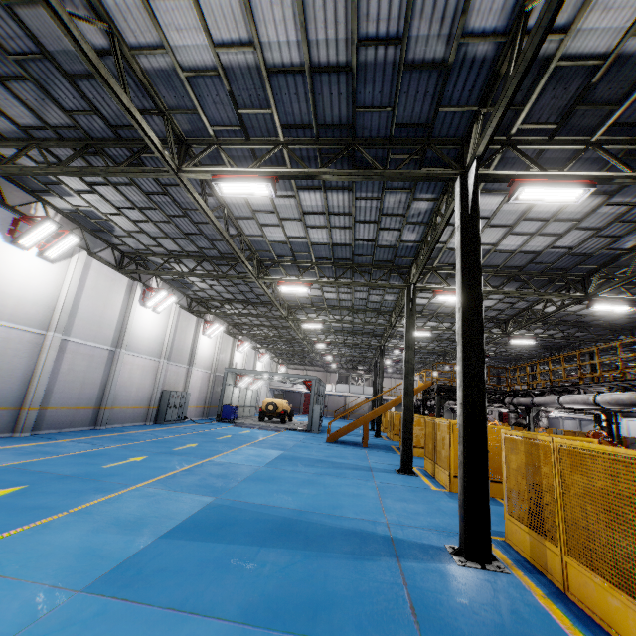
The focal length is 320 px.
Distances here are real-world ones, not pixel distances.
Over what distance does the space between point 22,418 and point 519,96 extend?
742 inches

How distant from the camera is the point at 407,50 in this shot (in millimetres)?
6176

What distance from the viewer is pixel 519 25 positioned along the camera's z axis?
17.7 ft

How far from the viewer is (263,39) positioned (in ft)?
20.5

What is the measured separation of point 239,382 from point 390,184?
23689mm

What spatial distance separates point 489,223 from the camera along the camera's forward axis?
11211mm

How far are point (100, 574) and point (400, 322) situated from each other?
23.1 meters

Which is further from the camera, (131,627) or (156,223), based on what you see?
(156,223)

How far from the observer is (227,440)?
661 inches

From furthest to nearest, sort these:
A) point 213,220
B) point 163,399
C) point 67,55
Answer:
point 163,399 > point 213,220 > point 67,55

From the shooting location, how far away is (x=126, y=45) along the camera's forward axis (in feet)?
21.6

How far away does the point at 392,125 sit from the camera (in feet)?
25.5

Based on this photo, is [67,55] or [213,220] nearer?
[67,55]

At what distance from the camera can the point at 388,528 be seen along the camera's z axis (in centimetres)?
678

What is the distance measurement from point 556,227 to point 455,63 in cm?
768

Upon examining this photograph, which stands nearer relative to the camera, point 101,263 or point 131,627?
point 131,627

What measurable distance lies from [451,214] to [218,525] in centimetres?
950

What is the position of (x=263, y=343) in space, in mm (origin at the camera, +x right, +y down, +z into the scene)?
(-7137, 3339, 41906)

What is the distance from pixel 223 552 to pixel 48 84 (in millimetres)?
10961

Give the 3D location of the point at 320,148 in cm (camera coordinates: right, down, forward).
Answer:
(7, -467, 876)

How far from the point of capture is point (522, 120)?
7375mm

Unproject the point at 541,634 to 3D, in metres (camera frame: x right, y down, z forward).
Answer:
(2.70, 3.83, 3.85)

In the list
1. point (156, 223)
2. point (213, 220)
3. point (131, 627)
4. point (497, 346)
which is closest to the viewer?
point (131, 627)
